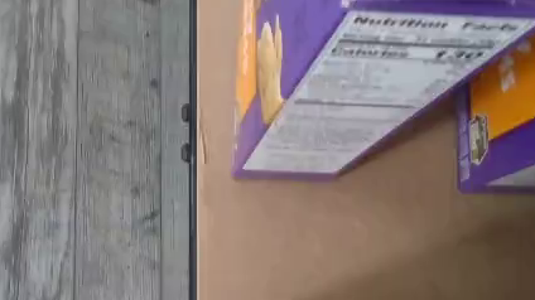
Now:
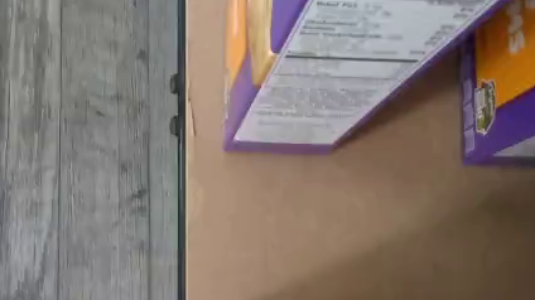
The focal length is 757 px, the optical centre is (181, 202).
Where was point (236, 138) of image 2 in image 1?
[245, 167]
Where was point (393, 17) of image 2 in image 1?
[391, 73]
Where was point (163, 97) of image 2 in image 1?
[174, 123]
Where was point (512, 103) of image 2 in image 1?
[504, 137]
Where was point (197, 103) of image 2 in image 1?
[208, 133]
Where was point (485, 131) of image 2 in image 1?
[478, 162]
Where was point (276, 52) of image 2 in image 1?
[286, 98]
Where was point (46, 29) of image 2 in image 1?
[63, 59]
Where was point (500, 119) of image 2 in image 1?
[492, 151]
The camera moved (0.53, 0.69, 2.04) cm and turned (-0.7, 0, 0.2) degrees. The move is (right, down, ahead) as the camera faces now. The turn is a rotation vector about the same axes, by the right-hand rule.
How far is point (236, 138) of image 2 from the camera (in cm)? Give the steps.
In image 1: (245, 167)
Lens distortion: small
With the camera's turn undone = (245, 167) rotated by (0.7, 0, -0.2) degrees = (245, 158)
Shift in y = 158 - 138 = 20 px
Pixels from centre = 158 - 202 = -44 px
Depth = (focal length * move down - pixels from centre * move ahead) / shift = (757 * 0.69 - (-44) * 2.04) / 20 = (522.33 - (-89.76)) / 20 = 612.09 / 20 = 30.6 cm
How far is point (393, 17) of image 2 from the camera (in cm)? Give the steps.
In image 1: (391, 73)
Lens distortion: small
With the camera's turn undone = (391, 73) rotated by (0.7, 0, -0.2) degrees = (391, 63)
Shift in y = 63 - 17 = 46 px
Pixels from centre = 63 - 202 = -139 px
Depth = (focal length * move down - pixels from centre * move ahead) / shift = (757 * 0.69 - (-139) * 2.04) / 46 = (522.33 - (-283.56)) / 46 = 805.89 / 46 = 17.5 cm
